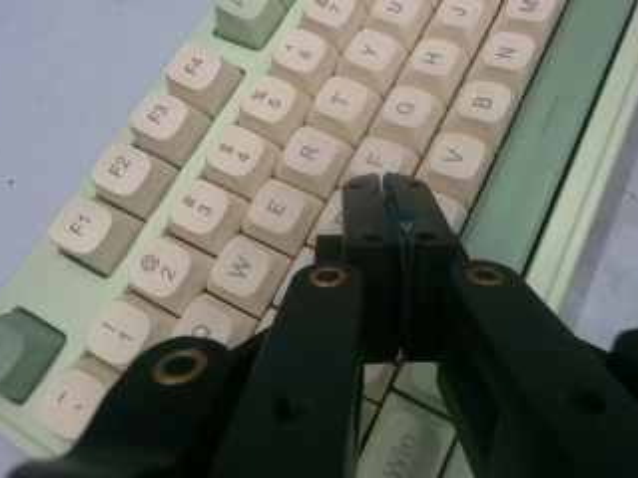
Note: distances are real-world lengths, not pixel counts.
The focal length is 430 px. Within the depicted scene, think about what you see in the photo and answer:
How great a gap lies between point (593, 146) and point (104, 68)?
20.0cm

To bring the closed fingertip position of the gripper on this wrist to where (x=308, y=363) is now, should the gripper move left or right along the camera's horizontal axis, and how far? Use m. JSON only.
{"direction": "left", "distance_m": 0.016}

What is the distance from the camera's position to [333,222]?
113 mm

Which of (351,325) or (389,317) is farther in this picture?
(389,317)

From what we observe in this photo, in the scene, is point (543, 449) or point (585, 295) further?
point (585, 295)

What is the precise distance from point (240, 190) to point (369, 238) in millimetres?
53

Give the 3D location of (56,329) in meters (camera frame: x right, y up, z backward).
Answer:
(-0.072, -0.025, -0.127)

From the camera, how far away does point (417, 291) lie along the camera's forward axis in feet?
0.27

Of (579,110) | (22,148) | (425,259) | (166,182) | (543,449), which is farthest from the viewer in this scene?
(22,148)

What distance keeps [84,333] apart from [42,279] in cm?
2.2

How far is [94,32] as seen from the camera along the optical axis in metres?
0.21

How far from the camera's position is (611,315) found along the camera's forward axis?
0.12 m

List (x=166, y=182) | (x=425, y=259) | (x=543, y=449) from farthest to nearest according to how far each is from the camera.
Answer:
(x=166, y=182), (x=425, y=259), (x=543, y=449)

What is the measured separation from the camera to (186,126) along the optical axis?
0.433 feet

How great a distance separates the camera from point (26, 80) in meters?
0.21

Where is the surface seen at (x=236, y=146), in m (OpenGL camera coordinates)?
(-0.023, 0.026, -0.125)

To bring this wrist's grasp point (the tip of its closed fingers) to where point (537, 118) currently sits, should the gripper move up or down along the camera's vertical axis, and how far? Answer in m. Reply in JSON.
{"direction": "up", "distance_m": 0.028}

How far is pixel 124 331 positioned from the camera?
11.4 cm

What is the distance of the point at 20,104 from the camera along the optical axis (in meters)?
0.21

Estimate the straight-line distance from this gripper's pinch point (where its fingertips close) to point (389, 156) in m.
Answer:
0.02

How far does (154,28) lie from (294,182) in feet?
0.44

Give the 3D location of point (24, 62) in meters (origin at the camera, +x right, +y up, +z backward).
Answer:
(-0.138, 0.083, -0.217)

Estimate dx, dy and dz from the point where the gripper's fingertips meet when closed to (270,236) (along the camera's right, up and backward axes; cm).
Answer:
(-2.8, -0.4, -1.1)

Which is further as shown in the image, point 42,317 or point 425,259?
point 42,317

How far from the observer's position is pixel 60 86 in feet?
0.67

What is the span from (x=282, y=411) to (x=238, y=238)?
7.2cm

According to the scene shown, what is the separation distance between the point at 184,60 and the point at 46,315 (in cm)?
8.4
